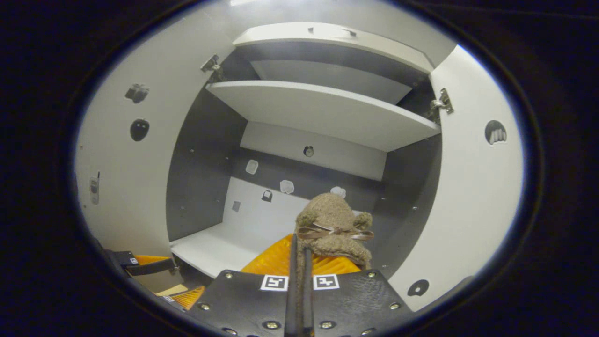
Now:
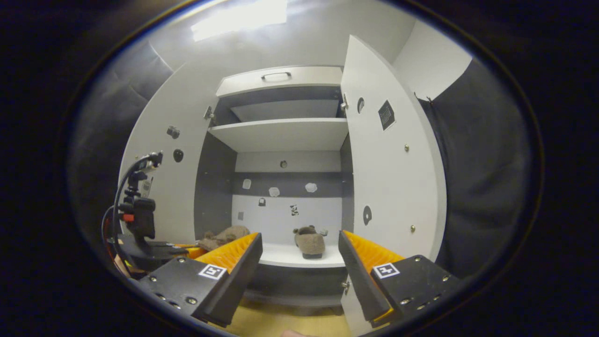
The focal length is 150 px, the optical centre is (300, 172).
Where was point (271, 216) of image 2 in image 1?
[275, 216]
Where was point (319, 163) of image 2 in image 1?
[358, 162]
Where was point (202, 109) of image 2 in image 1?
[202, 57]
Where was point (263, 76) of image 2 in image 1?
[313, 28]
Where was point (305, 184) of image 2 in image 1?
[331, 187]
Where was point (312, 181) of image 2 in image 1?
[342, 185]
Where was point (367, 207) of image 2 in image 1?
[424, 280]
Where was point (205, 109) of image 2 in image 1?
[206, 58]
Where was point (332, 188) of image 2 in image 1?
[363, 200]
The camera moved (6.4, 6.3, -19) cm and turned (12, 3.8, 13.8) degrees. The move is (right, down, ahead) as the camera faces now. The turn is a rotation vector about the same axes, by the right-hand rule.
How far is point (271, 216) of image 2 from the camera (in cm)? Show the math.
In image 1: (275, 216)
Lens distortion: too large to triangulate
Depth ≈ 61.2 cm
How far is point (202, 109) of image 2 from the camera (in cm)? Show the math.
In image 1: (202, 57)
Lens distortion: too large to triangulate
Depth ≈ 38.1 cm
